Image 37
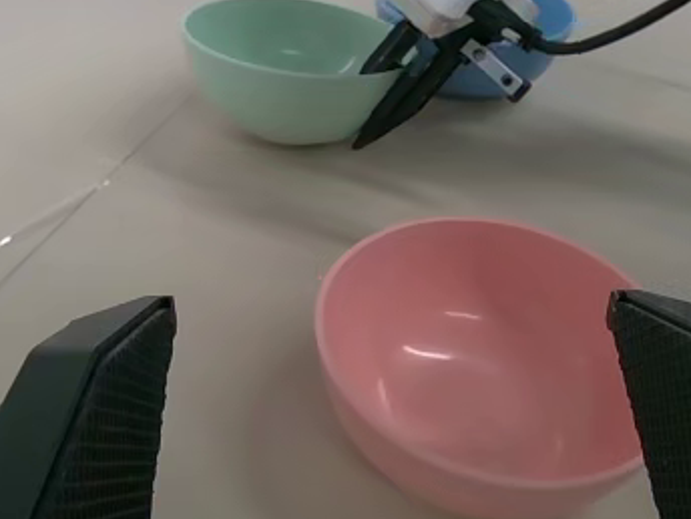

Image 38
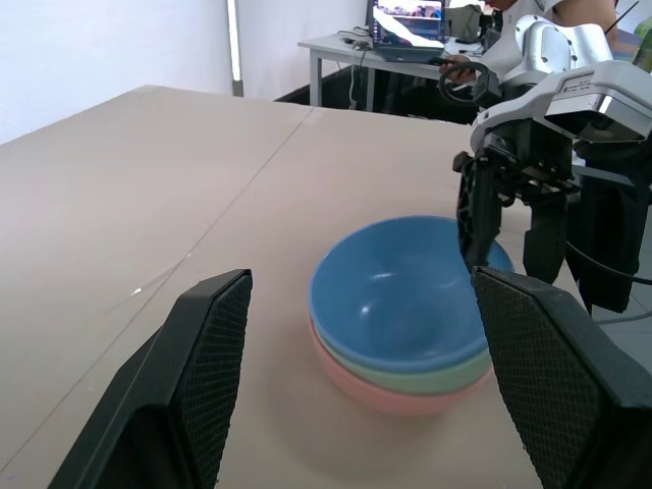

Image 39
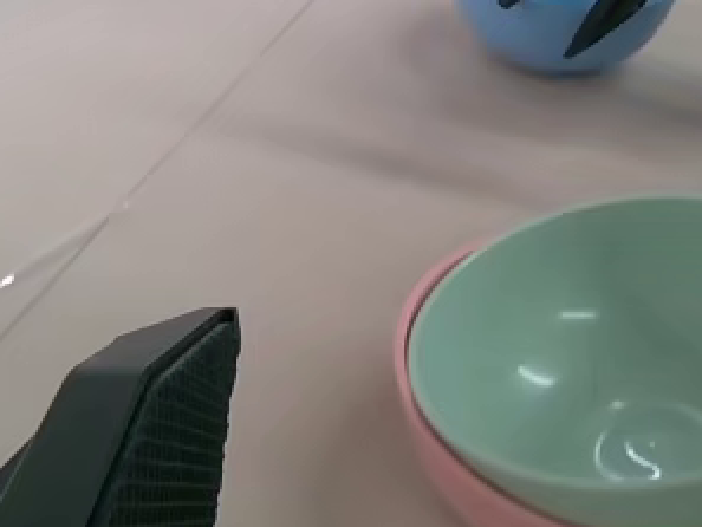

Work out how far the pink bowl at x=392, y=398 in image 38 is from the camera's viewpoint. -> 23.2 cm
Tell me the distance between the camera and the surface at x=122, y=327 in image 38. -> 33.5 cm
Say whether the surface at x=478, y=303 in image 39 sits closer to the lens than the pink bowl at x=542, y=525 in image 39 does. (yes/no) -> no
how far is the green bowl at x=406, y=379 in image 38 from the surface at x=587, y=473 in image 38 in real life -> 16.5 cm
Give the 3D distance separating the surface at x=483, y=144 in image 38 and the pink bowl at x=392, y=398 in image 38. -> 17.3 cm
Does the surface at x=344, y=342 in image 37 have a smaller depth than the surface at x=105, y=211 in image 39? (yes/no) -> yes
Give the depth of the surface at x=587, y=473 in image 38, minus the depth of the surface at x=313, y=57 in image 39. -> -47.1 cm
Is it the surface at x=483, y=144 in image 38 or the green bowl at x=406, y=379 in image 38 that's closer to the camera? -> the green bowl at x=406, y=379 in image 38
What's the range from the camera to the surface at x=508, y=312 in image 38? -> 8.4 cm
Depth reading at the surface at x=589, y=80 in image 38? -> 19.0 cm
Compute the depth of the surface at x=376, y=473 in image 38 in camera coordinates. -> 24.3 cm
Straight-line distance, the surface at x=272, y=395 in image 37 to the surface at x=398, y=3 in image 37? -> 21.2 cm
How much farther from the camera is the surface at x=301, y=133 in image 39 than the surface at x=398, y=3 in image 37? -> 6.8 cm
